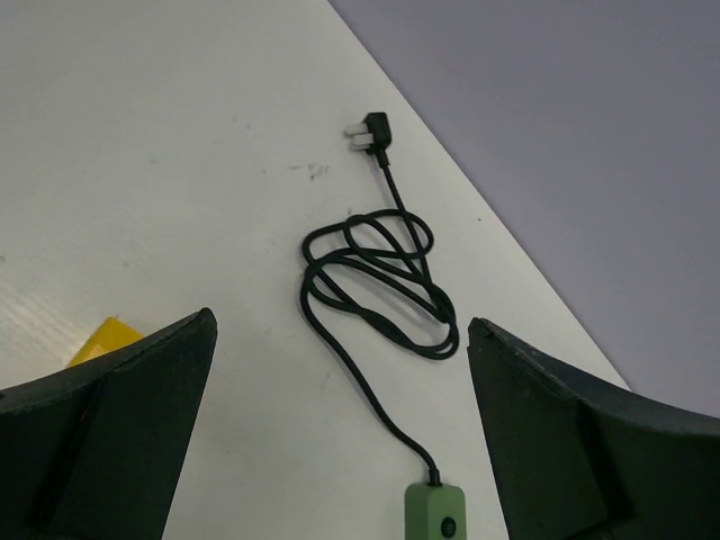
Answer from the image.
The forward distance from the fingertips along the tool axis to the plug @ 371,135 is 0.295 metres.
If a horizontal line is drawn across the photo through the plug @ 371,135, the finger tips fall below it.
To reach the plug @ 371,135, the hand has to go right.
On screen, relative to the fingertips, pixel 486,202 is higher.
